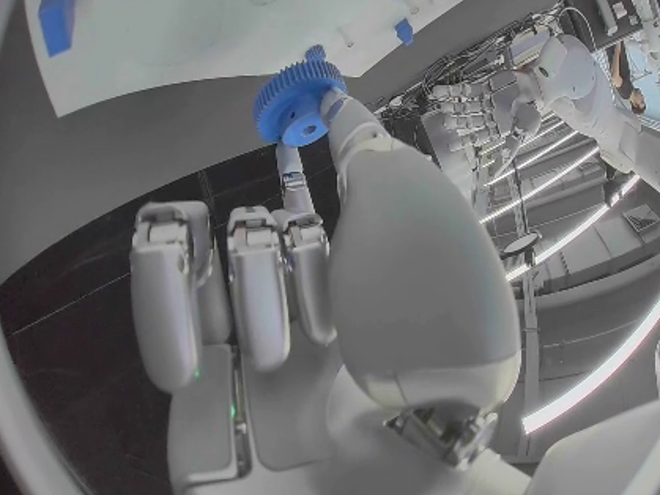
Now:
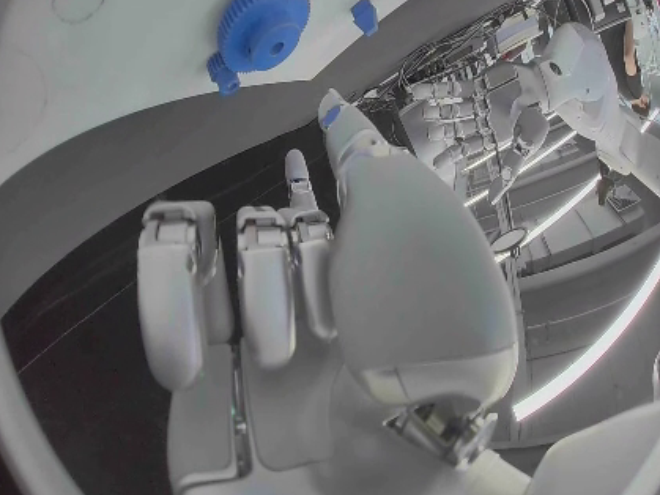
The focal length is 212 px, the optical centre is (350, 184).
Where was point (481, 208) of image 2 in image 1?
[501, 226]
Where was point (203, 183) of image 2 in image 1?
[243, 171]
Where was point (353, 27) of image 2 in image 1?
[395, 38]
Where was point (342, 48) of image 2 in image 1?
[383, 54]
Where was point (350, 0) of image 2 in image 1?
[395, 21]
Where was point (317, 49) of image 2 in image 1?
[368, 54]
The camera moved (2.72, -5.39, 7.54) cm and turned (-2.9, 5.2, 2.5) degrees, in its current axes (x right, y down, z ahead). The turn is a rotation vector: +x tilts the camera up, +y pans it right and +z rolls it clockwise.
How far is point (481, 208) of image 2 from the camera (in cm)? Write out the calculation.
Same point in image 1: (501, 226)
Lens distortion: too large to triangulate
Depth ≈ 414.5 cm
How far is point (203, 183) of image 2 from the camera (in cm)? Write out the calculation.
Same point in image 1: (243, 171)
Lens distortion: too large to triangulate
Depth ≈ 60.6 cm
